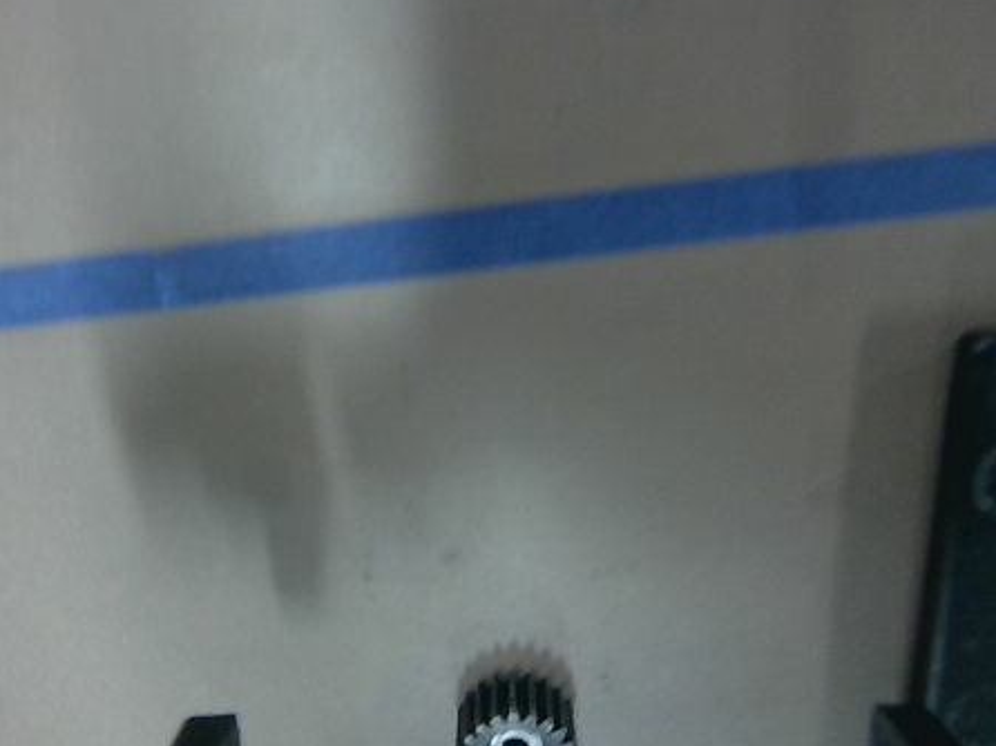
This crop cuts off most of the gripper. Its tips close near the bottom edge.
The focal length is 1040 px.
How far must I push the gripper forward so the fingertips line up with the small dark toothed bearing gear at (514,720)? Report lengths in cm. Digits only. 1.8
